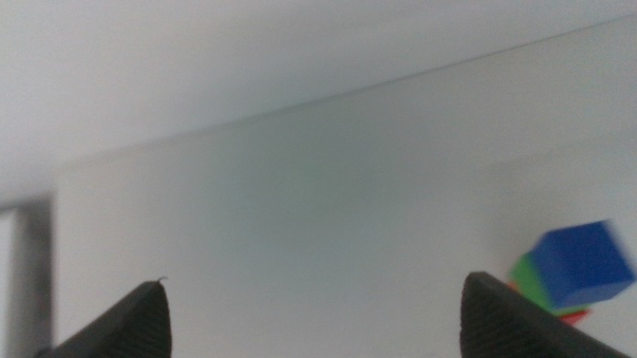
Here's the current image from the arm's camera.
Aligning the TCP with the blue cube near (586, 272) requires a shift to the right.
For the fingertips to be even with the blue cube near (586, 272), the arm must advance 21.7 cm.
